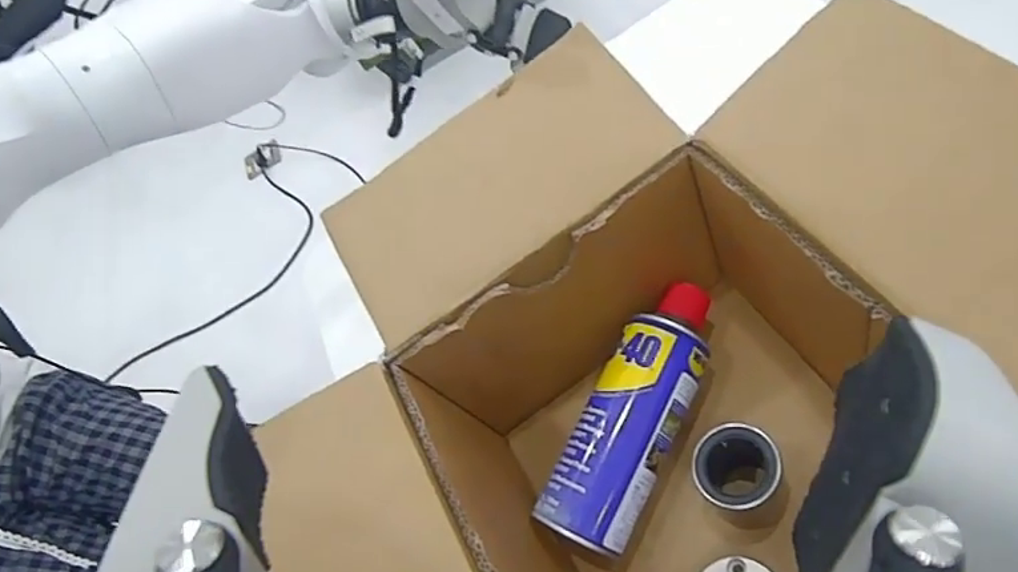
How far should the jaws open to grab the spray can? about 6.2 cm
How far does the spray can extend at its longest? about 19.0 cm
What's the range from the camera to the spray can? about 40.1 cm
